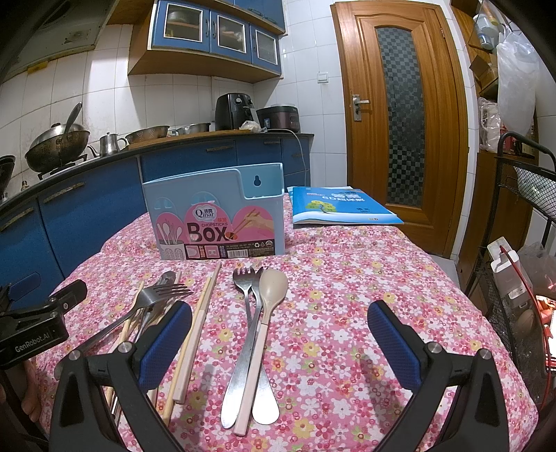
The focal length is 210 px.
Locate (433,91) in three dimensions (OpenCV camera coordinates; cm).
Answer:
(95.9, -93.1, 80.6)

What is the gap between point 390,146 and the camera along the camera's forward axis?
3.685 feet

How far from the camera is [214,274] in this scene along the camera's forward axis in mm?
229

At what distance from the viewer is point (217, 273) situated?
23.4 centimetres

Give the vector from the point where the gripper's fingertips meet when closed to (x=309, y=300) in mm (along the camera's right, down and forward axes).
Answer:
(27, 16, 57)

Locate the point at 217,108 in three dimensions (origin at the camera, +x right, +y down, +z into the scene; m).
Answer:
(-0.383, -0.835, 1.105)

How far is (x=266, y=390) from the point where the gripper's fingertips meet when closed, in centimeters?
6.1

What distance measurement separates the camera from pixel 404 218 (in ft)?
4.149

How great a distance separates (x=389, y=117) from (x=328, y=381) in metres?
1.428

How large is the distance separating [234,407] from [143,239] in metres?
0.344

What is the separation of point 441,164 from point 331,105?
0.860 metres

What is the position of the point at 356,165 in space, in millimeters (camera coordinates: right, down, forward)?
(505, -496, 1261)

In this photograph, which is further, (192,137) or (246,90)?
(246,90)

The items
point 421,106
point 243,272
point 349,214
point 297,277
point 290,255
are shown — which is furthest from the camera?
point 421,106

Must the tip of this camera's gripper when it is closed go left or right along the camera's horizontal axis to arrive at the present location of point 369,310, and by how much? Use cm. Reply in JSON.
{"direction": "right", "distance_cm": 4.8}

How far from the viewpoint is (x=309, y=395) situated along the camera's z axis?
10.6 centimetres

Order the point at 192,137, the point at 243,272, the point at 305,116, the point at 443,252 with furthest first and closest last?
the point at 305,116 → the point at 443,252 → the point at 192,137 → the point at 243,272

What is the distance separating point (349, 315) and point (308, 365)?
0.059m

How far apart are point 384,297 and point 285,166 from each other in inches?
47.99

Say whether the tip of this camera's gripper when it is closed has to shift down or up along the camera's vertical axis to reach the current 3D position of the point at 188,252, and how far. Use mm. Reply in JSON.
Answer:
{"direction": "up", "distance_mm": 22}

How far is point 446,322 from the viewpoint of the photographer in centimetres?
13.2

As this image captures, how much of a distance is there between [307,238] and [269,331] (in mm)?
185

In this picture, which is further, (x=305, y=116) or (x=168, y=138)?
(x=305, y=116)

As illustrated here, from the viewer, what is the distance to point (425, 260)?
22.1 cm

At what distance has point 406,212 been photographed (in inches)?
48.87

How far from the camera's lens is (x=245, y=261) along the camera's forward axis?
261 millimetres

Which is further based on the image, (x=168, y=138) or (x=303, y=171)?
(x=303, y=171)
